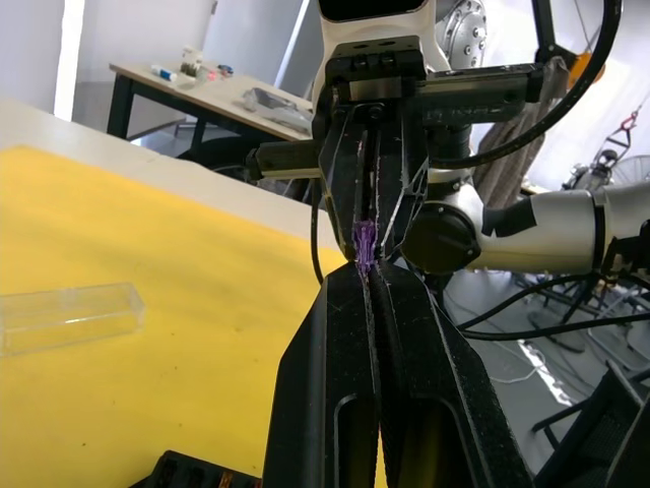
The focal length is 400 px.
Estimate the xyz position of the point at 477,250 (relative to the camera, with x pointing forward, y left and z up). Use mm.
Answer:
(323, -125, -3)

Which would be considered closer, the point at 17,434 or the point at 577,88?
the point at 577,88

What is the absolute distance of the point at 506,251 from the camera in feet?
1.06

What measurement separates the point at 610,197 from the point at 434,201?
13.2cm

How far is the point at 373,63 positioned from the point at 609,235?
0.808 ft

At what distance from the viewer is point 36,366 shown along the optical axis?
0.880 ft

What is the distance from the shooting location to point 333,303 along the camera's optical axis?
0.07m

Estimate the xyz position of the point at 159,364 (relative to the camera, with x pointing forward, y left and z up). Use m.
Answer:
(0.302, 0.121, -0.088)

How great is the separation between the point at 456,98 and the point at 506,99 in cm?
1.9

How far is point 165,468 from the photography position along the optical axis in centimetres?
20.9

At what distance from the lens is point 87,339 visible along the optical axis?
301 millimetres

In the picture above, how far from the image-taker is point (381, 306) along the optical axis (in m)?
0.07

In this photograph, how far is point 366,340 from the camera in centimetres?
6.5

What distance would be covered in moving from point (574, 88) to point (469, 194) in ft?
0.60

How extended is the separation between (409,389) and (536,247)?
30.4 centimetres

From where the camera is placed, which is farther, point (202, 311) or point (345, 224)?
point (202, 311)

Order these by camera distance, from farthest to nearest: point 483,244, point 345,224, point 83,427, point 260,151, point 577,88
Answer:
point 483,244, point 83,427, point 260,151, point 577,88, point 345,224

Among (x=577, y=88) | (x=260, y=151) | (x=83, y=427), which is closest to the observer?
(x=577, y=88)

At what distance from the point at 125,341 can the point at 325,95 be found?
0.825ft

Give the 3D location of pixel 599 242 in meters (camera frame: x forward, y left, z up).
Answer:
(0.299, -0.209, 0.003)

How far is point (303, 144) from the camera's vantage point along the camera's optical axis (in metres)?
0.19

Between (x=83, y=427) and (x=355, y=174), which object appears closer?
(x=355, y=174)

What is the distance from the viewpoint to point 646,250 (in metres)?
0.28
